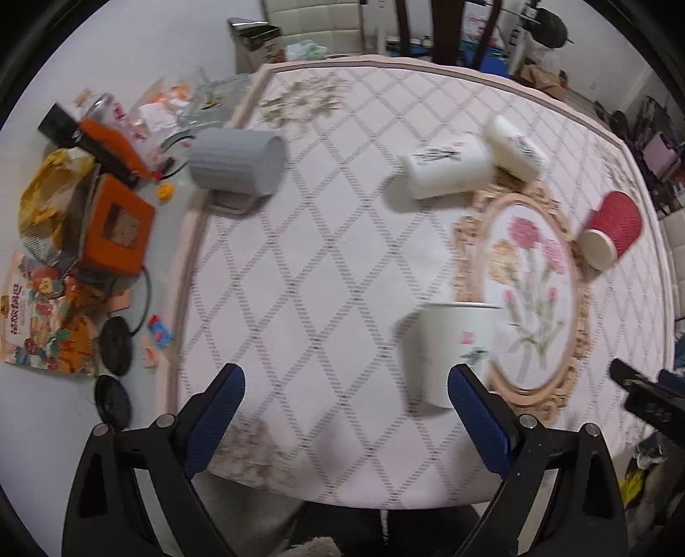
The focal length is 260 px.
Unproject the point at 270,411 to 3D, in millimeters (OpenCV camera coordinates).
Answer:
(-77, 126, 248)

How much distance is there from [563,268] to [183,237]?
0.502 m

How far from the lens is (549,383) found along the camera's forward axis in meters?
0.222

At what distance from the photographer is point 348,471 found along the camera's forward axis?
0.741 ft

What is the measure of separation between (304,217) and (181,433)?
26.3 cm

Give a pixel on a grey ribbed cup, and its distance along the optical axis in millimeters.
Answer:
(238,163), 236 millimeters

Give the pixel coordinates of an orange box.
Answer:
(117, 226)

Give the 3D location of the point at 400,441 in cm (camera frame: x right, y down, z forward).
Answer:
(5.6, 15.1, 22.9)

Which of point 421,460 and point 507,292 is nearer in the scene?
point 421,460

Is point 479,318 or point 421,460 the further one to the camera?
point 421,460

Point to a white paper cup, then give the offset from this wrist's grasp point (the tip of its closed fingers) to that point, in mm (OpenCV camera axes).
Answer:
(456,351), offset (87, 13, 58)

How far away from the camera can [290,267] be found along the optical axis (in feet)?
0.915

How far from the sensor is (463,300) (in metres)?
0.254

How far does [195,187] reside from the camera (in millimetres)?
327

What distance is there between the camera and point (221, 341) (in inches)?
10.58

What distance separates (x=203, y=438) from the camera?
6.8 cm

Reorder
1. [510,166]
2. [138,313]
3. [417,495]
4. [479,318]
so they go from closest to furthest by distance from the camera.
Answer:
[479,318]
[417,495]
[510,166]
[138,313]

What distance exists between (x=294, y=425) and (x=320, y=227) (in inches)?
8.44

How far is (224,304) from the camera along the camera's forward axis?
27.7cm

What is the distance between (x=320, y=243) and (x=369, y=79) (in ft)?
1.063
